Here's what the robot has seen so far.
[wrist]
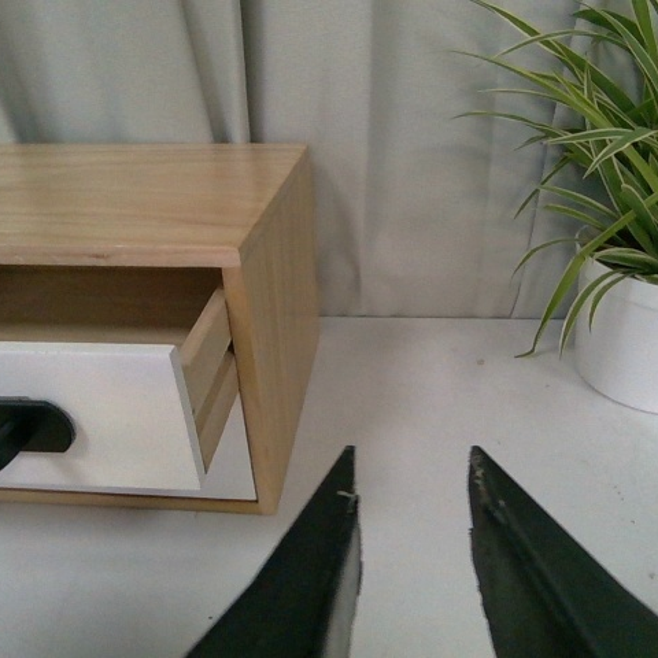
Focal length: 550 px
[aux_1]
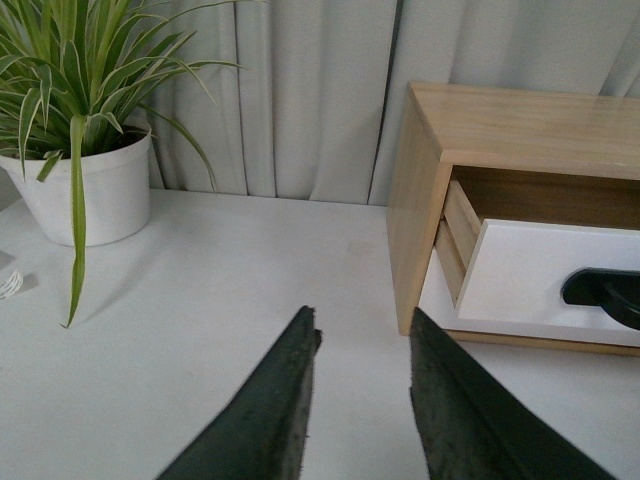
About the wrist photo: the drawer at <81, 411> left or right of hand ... left
